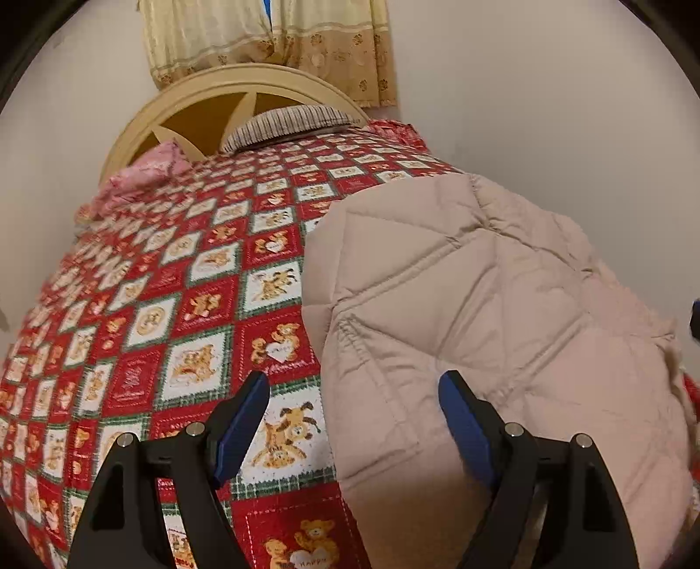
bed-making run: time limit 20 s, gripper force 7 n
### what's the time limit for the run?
20 s

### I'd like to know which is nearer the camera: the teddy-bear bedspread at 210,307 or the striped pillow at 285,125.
the teddy-bear bedspread

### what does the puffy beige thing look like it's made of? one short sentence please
it looks like it's made of padded, quilted fabric.

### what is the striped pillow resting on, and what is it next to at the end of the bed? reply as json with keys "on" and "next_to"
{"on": "bed", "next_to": "headboard"}

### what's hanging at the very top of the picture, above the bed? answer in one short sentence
those are cream and tan patterned curtains.

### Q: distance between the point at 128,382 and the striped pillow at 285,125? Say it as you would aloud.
one hundred twenty-two centimetres

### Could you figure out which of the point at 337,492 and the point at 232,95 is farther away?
the point at 232,95

